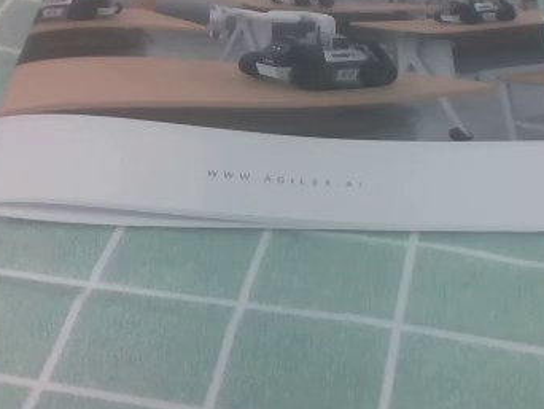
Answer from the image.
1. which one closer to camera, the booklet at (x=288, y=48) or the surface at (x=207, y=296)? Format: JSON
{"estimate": "surface at (x=207, y=296)"}
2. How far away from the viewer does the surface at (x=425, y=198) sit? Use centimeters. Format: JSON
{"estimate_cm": 32.3}
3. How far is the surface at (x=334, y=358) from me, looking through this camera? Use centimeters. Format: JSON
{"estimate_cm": 27.5}
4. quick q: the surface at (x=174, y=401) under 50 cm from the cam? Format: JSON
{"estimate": true}
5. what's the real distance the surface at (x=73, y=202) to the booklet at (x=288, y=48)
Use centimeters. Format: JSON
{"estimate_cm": 11.8}
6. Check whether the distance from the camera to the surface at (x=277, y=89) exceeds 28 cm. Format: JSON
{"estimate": true}
